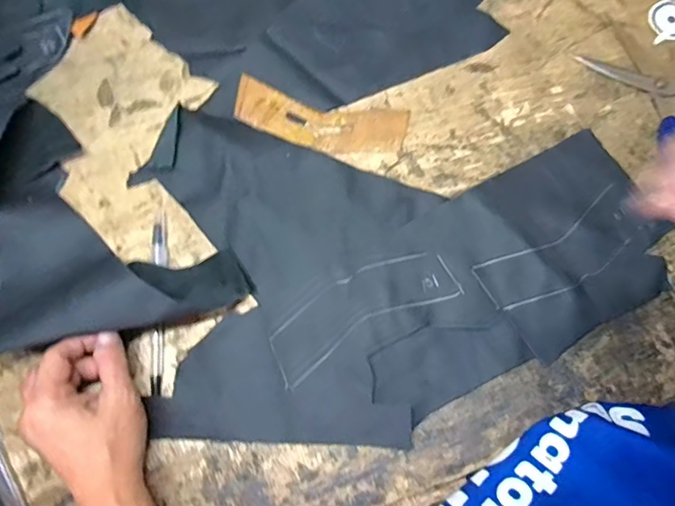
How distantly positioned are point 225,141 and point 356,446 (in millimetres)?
262

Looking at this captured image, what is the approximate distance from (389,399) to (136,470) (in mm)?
173

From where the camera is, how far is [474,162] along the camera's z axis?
16.38 inches

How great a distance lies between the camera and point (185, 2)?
0.465m

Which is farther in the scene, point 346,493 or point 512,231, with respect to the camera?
point 512,231

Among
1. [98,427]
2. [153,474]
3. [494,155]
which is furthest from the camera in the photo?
[494,155]

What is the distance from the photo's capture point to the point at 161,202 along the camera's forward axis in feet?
1.383

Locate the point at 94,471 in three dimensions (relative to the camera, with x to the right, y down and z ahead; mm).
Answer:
(-149, 134, 319)

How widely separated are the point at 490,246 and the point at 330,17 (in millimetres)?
242

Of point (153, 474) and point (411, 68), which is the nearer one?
point (153, 474)

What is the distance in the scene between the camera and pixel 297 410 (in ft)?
1.223

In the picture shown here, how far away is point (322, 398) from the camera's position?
37.2 cm

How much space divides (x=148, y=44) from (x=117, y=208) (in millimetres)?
153

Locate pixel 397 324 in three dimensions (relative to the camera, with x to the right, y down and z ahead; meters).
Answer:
(0.045, 0.054, 0.378)

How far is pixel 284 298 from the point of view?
1.295ft

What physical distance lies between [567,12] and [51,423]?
0.511 m

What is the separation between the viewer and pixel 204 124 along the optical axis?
16.76 inches

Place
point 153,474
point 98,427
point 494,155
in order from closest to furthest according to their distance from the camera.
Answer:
point 98,427 → point 153,474 → point 494,155

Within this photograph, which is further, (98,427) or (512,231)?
(512,231)

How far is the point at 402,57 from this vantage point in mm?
433

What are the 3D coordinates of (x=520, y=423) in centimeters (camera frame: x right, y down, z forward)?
(13.4, 12.4, 36.2)

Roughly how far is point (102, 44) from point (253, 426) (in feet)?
1.165

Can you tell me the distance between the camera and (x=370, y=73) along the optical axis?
435mm
